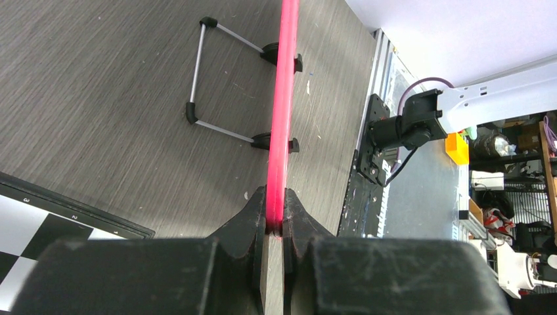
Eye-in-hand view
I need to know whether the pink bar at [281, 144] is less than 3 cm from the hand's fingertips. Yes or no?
No.

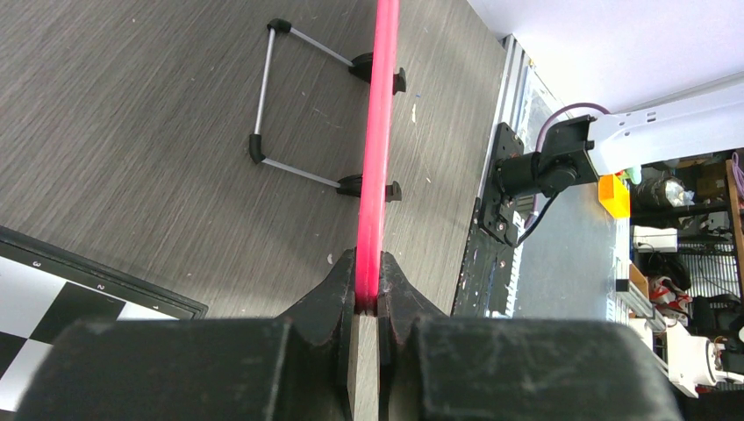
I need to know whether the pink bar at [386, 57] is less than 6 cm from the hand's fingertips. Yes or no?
No.

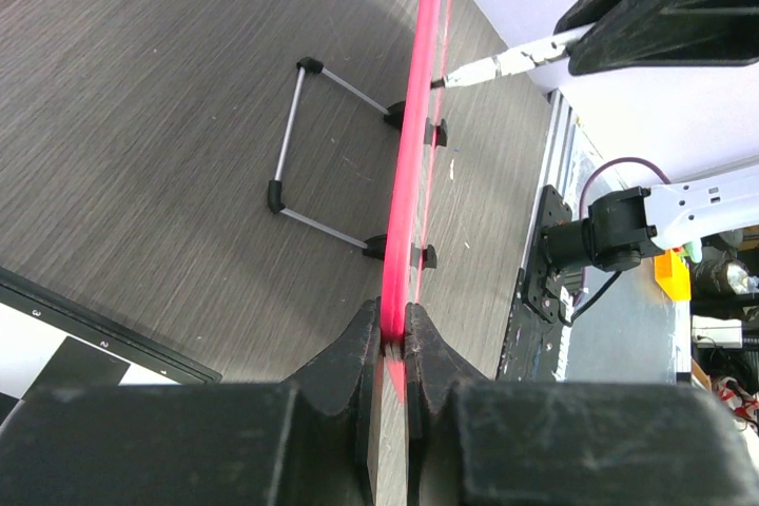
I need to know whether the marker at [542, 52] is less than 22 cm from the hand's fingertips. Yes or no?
Yes.

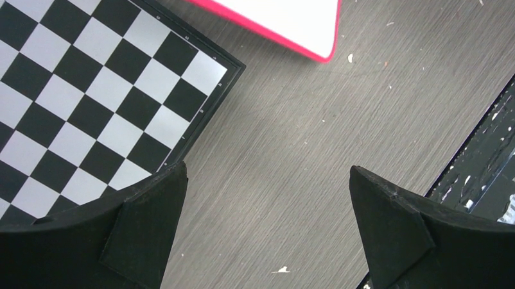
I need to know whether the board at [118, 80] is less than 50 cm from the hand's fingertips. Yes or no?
Yes.

